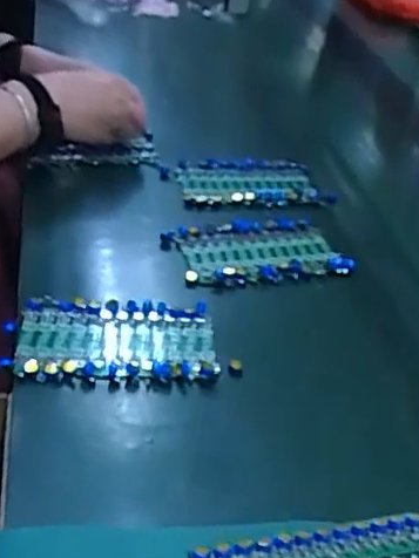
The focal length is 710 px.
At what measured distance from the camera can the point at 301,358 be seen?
0.639m

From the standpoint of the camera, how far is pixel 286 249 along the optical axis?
2.480ft

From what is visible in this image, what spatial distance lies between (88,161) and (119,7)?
65.8cm

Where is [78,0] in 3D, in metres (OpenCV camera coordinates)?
(-0.254, -0.536, 1.506)

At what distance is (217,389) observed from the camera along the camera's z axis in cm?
56.8

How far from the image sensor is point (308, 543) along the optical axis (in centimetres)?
42.8

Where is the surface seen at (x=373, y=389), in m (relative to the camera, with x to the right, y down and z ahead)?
(0.149, 0.100, 0.632)

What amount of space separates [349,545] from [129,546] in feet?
0.454

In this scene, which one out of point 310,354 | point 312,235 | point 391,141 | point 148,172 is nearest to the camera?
point 310,354

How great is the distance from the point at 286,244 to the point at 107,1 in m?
0.882

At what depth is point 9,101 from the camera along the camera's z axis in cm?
76.1

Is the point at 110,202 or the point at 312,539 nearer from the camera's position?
the point at 312,539

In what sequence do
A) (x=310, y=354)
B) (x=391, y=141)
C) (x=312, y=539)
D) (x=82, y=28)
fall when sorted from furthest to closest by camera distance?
(x=82, y=28), (x=391, y=141), (x=310, y=354), (x=312, y=539)

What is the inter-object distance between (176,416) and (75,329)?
121 millimetres

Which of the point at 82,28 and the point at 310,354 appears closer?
the point at 310,354

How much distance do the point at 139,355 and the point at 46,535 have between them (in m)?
0.184

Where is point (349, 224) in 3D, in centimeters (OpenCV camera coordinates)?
(16.5, -6.3, 84.9)

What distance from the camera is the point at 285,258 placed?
0.740m

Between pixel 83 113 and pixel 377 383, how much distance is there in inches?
17.29

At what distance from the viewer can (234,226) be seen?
762 millimetres

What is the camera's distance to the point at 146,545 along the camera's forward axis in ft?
1.391

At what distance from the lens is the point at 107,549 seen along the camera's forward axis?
42.5 centimetres
